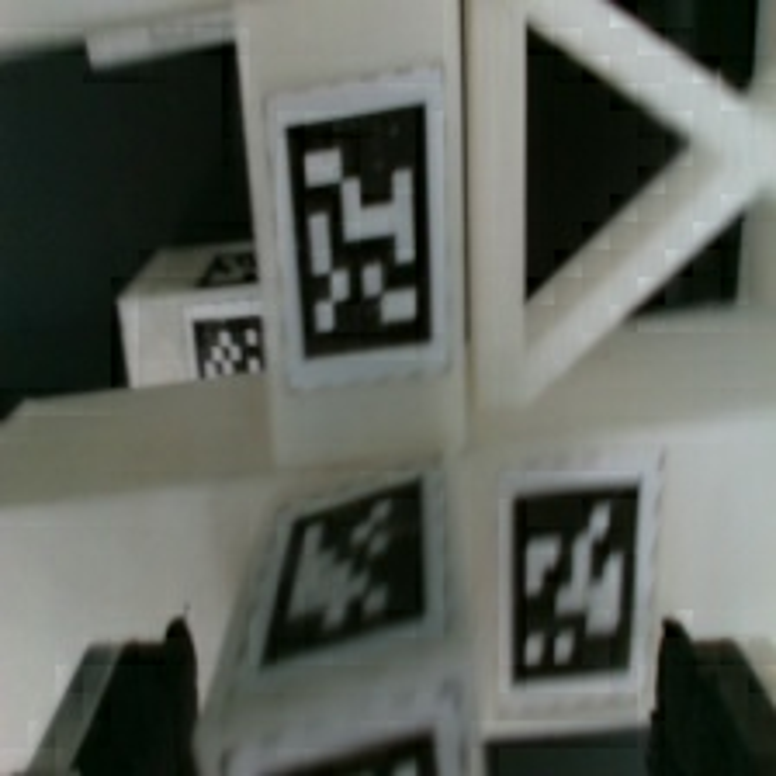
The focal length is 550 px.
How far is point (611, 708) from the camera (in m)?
0.093
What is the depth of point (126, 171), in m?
0.177
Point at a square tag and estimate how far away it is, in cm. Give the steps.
Pixel: (358, 178)
Edges: (282, 234), (441, 224)
Size in the image = sqrt((441 - 282)^2 + (234 - 224)^2) = 159 px
True size ≈ 2.3 cm
Distance from the camera = focal length * true size / size in the image = 550 * 2.3 / 159 = 8.0 cm
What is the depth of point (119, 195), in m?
0.178
